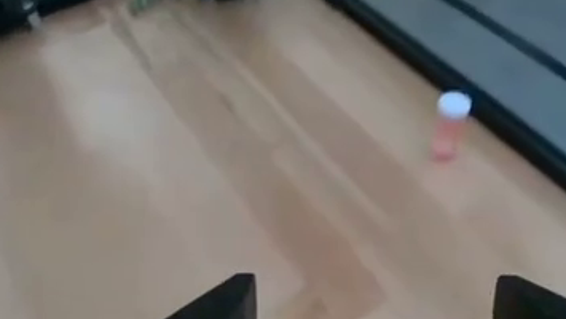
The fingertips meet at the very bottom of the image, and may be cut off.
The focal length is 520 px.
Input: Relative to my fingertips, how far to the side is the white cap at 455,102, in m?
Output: 0.099 m right
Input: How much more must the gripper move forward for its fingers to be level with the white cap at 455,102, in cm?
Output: 35.7 cm
